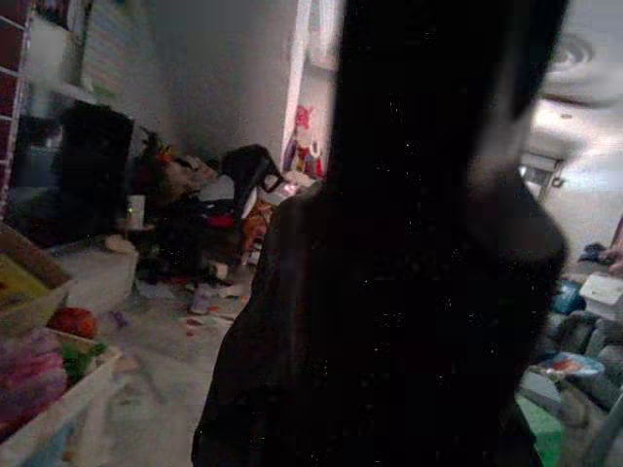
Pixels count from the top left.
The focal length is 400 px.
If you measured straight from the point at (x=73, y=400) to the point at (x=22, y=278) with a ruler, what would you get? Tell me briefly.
I'd say 32.8 cm.
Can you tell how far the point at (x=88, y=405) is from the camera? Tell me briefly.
Looks like 97.6 cm.
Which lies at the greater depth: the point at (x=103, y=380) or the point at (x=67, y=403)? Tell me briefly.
The point at (x=103, y=380) is further away.
